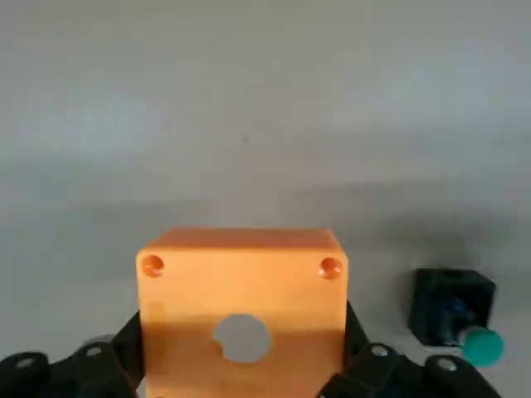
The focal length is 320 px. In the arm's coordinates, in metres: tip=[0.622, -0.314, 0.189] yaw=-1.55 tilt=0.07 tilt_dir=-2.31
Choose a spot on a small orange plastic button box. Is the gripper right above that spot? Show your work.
Small orange plastic button box: at (283, 277)
Spot straight below the gripper: (249, 307)
Error right in the picture ≈ 0.013 m
Error up in the picture ≈ 0.031 m
Picture right, in the arm's axes = (cos(yaw), sin(yaw)) = (cos(-1.55), sin(-1.55)) = (0.021, -1.000)
Picture up, in the arm's axes = (-sin(yaw), cos(yaw)) = (1.000, 0.021)
Move = error right × picture right + error up × picture up = 0.013 × (0.021, -1.000) + 0.031 × (1.000, 0.021) = (0.031, -0.012) m
New position = tip + move = (0.622, -0.314) + (0.031, -0.012) = (0.653, -0.326) m
Length of the move = √(0.031² + (-0.012)²) = 0.033 m
Lined up (within 0.02 m)? 0.033 ≥ 0.02, so no
